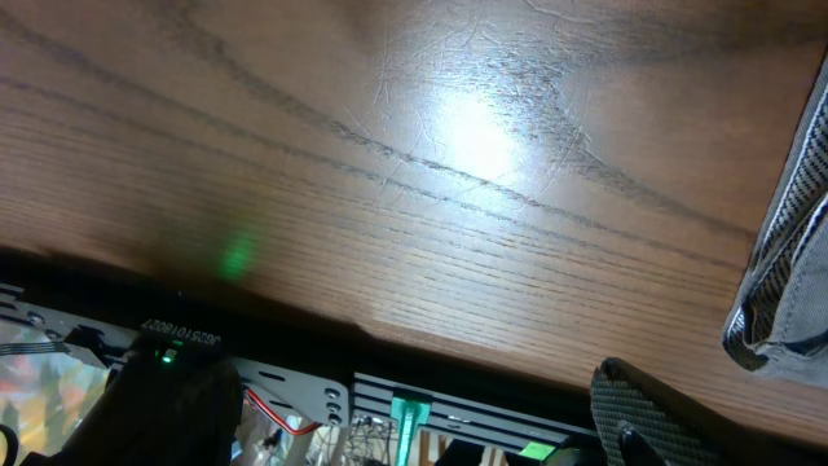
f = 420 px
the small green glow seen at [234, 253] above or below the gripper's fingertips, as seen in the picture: Above.
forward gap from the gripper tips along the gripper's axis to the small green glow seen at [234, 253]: 0.111m.
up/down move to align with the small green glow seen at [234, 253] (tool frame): 0.027m down.
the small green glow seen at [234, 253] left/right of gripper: Left.
